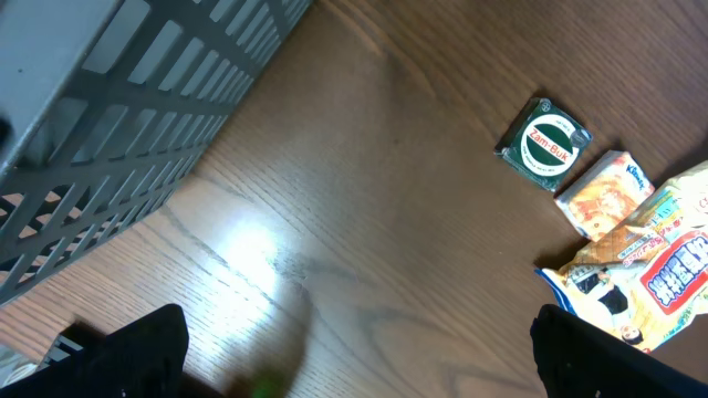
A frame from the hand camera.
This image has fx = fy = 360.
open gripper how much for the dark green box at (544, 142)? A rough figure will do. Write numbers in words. Seven centimetres.
